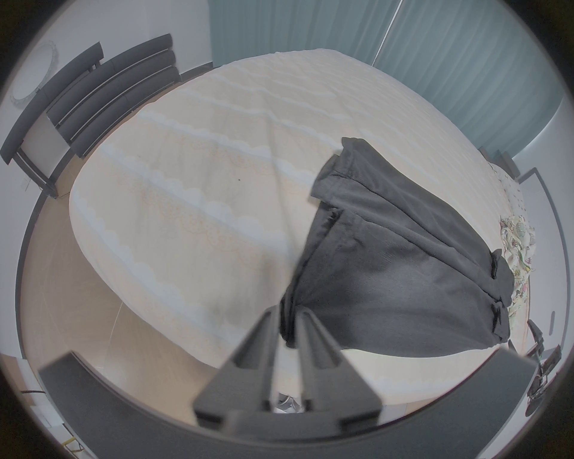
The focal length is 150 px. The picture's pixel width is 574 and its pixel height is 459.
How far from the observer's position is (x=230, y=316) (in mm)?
97

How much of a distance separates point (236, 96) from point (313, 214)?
236mm

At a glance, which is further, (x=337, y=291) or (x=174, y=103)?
(x=174, y=103)

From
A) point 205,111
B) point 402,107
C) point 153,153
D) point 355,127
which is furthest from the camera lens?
point 402,107

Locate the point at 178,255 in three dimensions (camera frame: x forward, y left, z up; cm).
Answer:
(10.4, 8.2, -2.0)

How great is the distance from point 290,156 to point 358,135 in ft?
0.410

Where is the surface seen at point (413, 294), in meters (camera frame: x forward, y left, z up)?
(0.112, -0.118, -0.060)

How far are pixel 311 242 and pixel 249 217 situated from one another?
53mm

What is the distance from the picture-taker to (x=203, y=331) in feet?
0.298

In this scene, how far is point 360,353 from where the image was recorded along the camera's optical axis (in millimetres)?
99

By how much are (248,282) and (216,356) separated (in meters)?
0.063

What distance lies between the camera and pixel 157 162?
12.9 centimetres

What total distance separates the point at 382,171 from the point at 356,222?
88mm

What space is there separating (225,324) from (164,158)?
0.173 metres

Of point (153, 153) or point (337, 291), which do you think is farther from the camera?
point (153, 153)

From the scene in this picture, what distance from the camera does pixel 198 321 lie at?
9.2cm

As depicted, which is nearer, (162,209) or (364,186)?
(162,209)

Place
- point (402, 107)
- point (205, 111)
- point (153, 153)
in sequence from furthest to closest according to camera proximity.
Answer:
1. point (402, 107)
2. point (205, 111)
3. point (153, 153)

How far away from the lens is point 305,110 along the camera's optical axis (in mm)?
204

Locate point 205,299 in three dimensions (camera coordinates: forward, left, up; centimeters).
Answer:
(9.7, 5.8, -5.0)

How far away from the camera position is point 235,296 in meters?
0.102

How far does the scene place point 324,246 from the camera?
0.372 ft

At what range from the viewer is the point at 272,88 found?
0.226 m
